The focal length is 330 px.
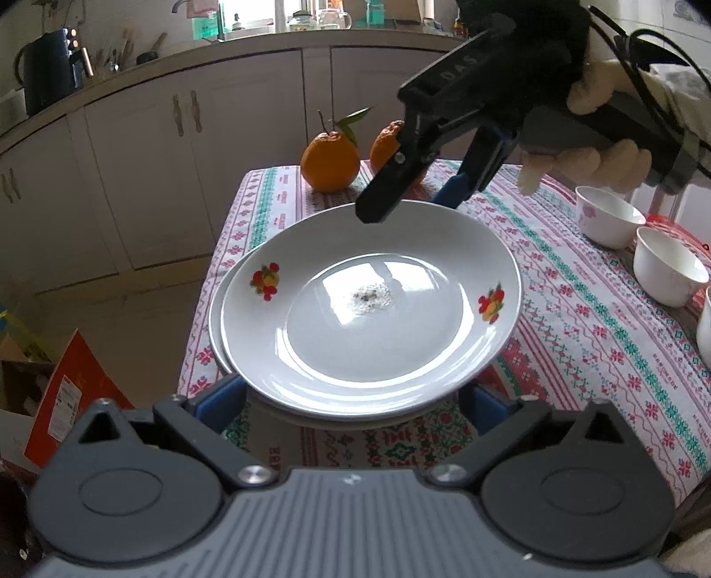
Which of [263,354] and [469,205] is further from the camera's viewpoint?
[469,205]

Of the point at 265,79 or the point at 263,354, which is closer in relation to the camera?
the point at 263,354

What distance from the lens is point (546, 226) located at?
36.7 cm

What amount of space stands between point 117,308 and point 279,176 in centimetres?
106.0

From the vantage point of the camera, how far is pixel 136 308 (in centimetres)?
109.3

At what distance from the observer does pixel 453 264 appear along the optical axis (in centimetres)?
20.6

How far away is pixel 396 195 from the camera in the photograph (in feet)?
0.509

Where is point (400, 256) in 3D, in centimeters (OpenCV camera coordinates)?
(3.4, -2.9, 22.7)

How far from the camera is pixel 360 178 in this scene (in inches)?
18.25

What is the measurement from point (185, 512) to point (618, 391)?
10.33 inches

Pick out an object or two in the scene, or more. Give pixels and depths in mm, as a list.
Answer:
- white plate (373, 307): 202 mm
- patterned tablecloth (578, 320): 236 mm

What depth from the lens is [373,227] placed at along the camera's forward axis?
0.755ft

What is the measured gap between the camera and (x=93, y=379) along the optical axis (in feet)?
1.800

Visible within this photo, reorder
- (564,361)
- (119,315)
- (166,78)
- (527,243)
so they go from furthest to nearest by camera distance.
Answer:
(119,315) → (166,78) → (527,243) → (564,361)

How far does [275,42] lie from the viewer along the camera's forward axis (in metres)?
0.722

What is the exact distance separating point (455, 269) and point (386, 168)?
0.282ft

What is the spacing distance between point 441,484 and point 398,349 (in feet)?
0.396

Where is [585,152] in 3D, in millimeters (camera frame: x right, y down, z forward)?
(124, -78, 131)
